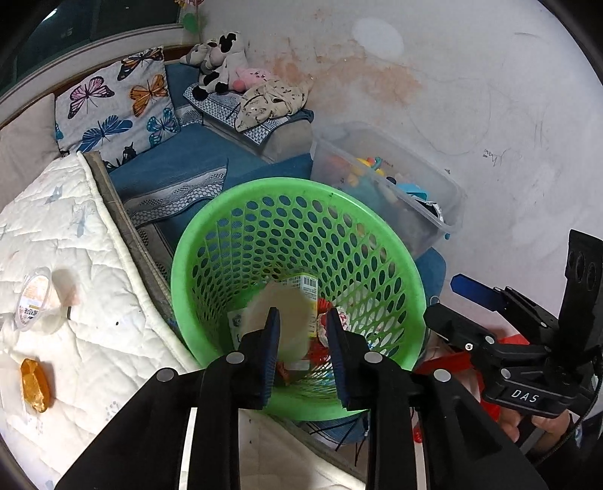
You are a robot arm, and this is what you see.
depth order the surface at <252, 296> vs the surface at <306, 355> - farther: the surface at <252, 296>
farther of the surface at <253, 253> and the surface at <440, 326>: the surface at <253, 253>
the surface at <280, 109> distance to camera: 0.707 metres
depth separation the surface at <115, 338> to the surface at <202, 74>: 0.704 metres
